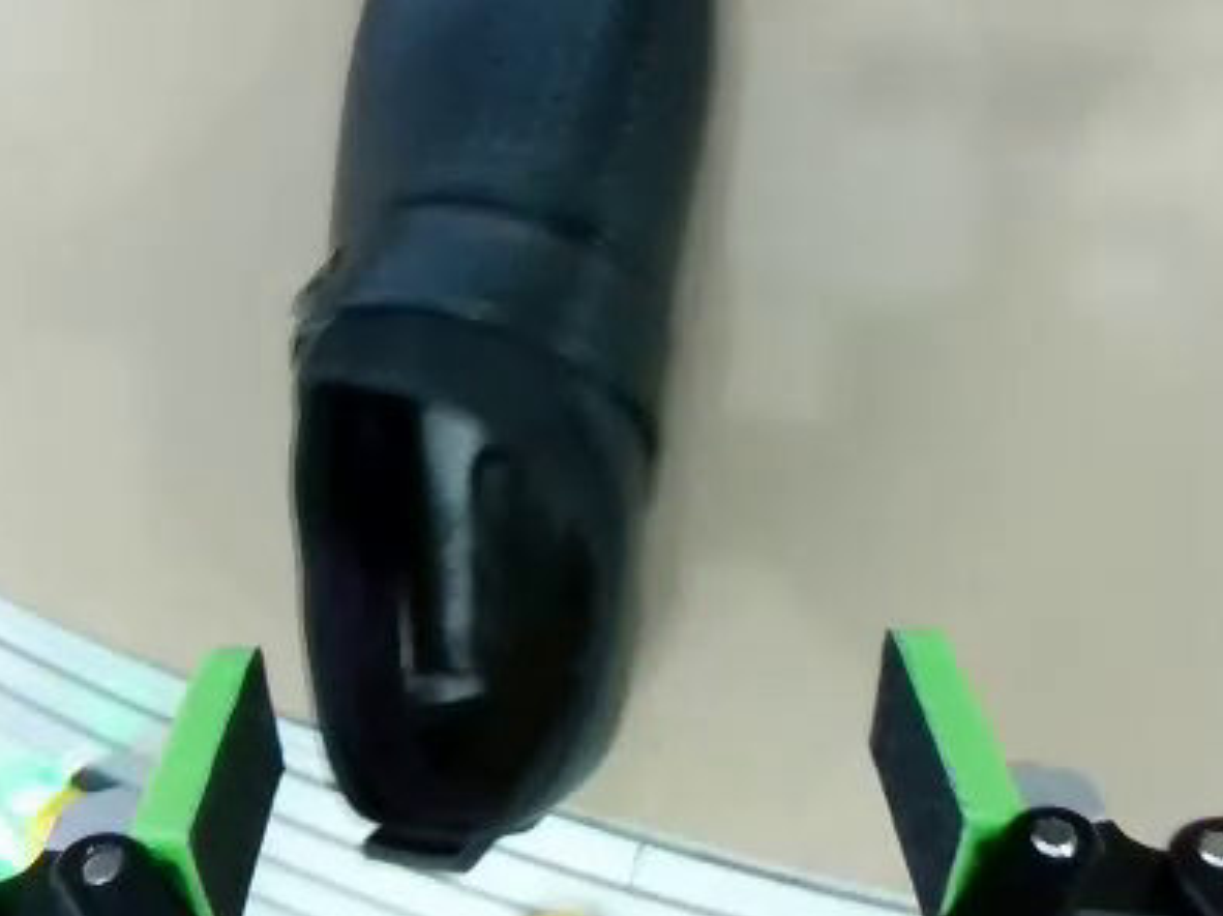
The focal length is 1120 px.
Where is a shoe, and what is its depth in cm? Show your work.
Position in the image: (529, 94)
Edges: (333, 240), (671, 288)
Apparent size = √((671 − 333)² + (288 − 240)²) = 341 px
True size ≈ 6.9 cm
Depth = focal length × true size / apparent size = 1120 × 6.9 / 341 = 22.7 cm
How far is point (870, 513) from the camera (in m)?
0.27
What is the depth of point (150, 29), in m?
0.30
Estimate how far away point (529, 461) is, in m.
0.19
